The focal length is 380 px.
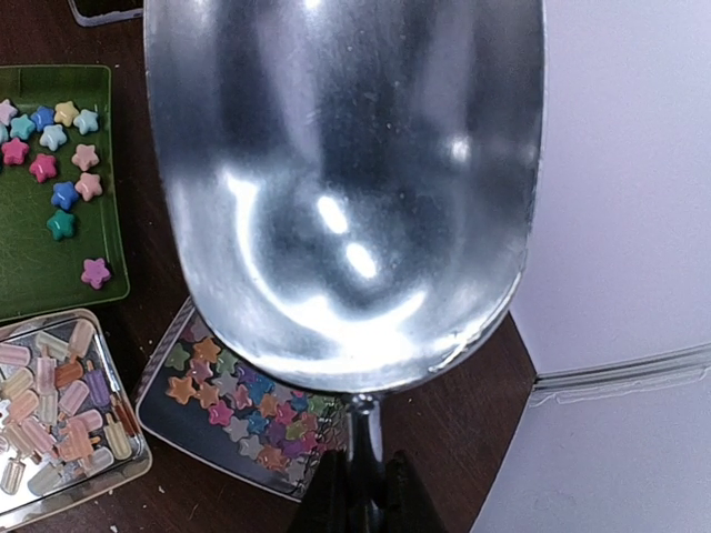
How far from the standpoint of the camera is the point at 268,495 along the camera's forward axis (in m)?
0.29

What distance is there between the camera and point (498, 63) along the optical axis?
6.3 cm

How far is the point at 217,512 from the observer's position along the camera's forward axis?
0.825 feet

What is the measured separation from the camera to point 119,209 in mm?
267

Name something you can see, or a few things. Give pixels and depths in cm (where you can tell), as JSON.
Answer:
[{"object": "tin", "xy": [61, 411], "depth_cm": 19.3}, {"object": "empty metal scoop", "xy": [344, 189]}, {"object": "silver mesh tray", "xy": [239, 405]}, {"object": "green tray", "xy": [56, 189], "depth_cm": 22.0}]

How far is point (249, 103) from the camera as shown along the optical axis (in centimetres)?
6.7

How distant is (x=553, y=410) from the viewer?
66.1cm

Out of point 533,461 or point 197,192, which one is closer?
point 197,192

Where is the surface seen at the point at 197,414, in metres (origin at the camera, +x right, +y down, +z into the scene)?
(-0.130, 0.120, 0.264)

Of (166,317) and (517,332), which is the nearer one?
(166,317)

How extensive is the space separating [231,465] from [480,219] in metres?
0.29

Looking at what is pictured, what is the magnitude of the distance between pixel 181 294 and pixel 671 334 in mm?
760

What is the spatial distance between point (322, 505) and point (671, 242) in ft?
2.12

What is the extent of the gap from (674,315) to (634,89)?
39.3cm

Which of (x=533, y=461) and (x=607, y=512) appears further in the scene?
(x=533, y=461)

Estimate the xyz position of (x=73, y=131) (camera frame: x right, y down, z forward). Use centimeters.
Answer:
(-24.3, -11.2, 24.1)

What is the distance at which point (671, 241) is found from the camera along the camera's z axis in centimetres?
46.0

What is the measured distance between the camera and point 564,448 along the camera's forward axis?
0.56m
